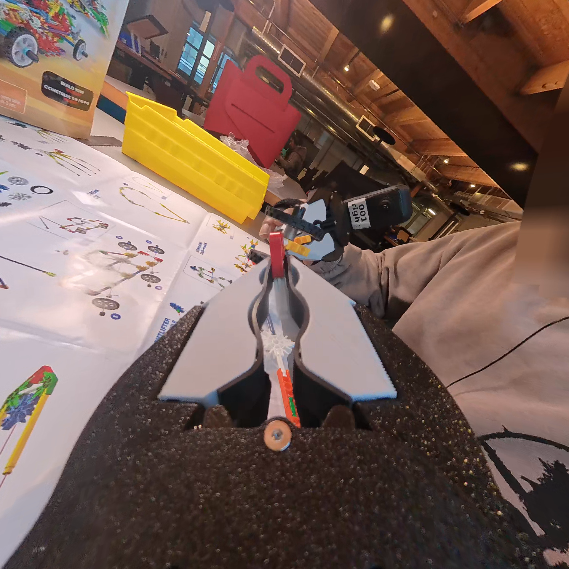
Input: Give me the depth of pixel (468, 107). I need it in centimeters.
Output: 345.2
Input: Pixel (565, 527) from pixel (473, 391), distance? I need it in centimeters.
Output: 10.3
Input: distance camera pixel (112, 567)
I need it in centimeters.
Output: 3.6
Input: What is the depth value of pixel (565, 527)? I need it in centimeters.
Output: 17.2
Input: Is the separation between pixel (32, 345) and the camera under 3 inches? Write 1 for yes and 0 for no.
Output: 0
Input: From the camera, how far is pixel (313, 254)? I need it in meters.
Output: 0.262
